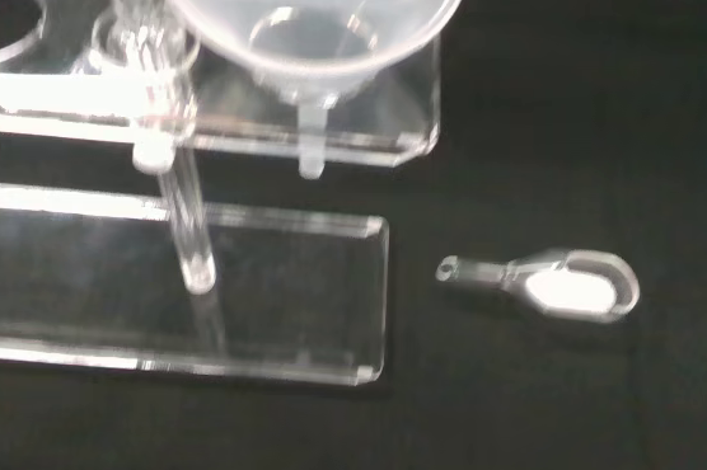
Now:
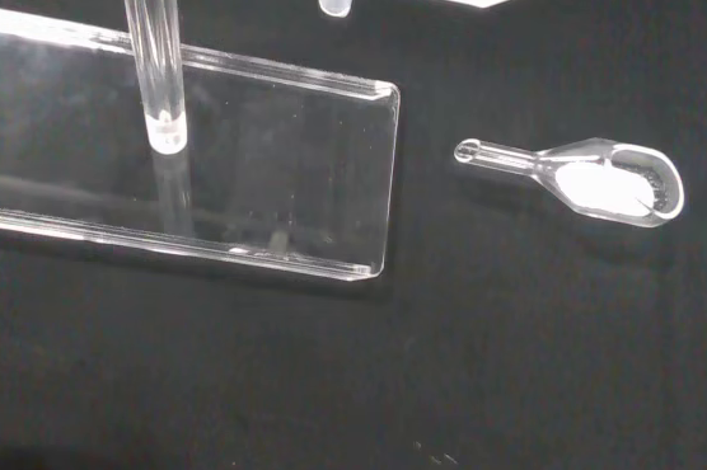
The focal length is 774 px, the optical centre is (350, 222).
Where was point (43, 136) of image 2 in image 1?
[102, 287]
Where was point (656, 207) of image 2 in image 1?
[616, 303]
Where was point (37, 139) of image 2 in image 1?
[98, 290]
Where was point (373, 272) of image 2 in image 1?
[373, 376]
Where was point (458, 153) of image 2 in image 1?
[438, 273]
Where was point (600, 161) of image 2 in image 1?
[560, 268]
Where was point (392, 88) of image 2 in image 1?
[381, 223]
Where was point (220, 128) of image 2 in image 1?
[242, 268]
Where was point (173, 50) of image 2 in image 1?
[199, 213]
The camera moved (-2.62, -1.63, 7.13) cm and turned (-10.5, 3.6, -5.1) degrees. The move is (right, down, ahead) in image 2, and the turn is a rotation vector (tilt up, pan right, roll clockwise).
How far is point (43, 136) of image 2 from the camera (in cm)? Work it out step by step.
Match in image 1: (102, 287)
Lens distortion: small
Without the rotation = (102, 287) rotated by (10.5, -3.6, 5.1) degrees = (47, 120)
Disparity in y = 120 - 136 = -16 px
Pixels from centre = 120 - 222 = -102 px
Depth = (focal length * move down - pixels from centre * move ahead) / disparity = (774 * (-1.63) - (-102) * 7.13) / (-16) = (-1261.62 - (-727.26)) / (-16) = -534.36 / (-16) = 33.4 cm
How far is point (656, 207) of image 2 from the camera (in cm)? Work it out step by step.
Match in image 1: (616, 303)
Lens distortion: small
Without the rotation = (616, 303) rotated by (10.5, -3.6, 5.1) degrees = (560, 181)
Disparity in x = 560 - 656 = -96 px
Pixels from centre = 560 - 350 = 210 px
Depth = (focal length * move right - pixels from centre * move ahead) / disparity = (774 * (-2.62) - 210 * 7.13) / (-96) = (-2027.88 - 1497.3) / (-96) = -3525.18 / (-96) = 36.7 cm
